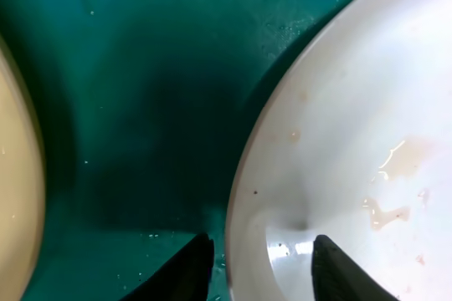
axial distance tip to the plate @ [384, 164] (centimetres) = 2.3
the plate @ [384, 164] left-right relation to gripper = right
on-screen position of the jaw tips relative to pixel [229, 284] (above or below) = above
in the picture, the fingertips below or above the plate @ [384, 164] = below
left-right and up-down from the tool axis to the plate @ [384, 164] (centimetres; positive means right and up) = 4.9, 2.1
